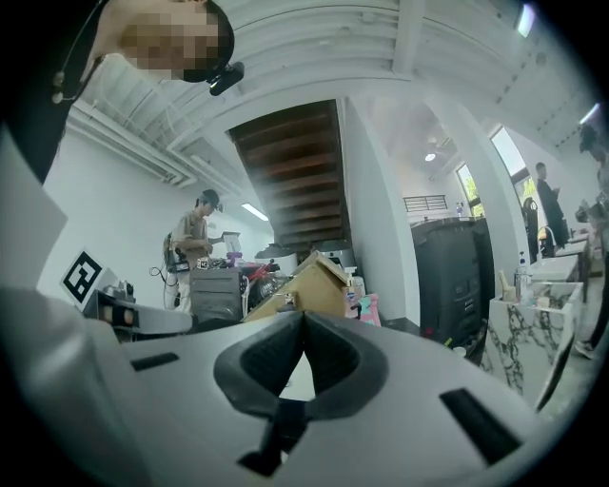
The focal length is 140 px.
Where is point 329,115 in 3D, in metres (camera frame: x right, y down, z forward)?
(0.269, -1.365, 1.252)

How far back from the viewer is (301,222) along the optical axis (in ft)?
8.231

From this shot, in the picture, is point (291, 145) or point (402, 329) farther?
point (291, 145)

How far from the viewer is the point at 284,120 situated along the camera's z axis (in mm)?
1315

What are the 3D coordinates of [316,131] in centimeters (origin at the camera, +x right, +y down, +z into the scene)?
(13.7, -131.2, 147.2)

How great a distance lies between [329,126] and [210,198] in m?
1.512

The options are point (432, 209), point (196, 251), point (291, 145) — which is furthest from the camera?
point (432, 209)

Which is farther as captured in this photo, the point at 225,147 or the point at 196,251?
the point at 225,147

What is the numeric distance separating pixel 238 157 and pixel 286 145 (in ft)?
2.289

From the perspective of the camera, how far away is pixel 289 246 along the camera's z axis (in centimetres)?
268.1

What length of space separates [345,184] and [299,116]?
3.665 ft

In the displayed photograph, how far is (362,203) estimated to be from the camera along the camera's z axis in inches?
58.98

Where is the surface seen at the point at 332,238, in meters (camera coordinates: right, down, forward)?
(0.499, -0.056, 2.562)

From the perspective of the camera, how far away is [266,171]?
5.881ft

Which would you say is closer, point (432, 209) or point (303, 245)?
point (303, 245)

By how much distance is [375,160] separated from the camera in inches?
34.83

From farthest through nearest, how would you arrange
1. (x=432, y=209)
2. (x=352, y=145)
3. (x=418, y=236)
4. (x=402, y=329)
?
(x=432, y=209), (x=352, y=145), (x=418, y=236), (x=402, y=329)

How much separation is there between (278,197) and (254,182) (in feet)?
1.389

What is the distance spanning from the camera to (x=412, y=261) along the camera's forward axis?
709 millimetres

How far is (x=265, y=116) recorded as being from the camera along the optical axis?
132.0 centimetres

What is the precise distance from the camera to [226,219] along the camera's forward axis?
9.505ft

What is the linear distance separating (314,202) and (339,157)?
722 mm

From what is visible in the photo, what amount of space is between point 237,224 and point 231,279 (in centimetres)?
264.5
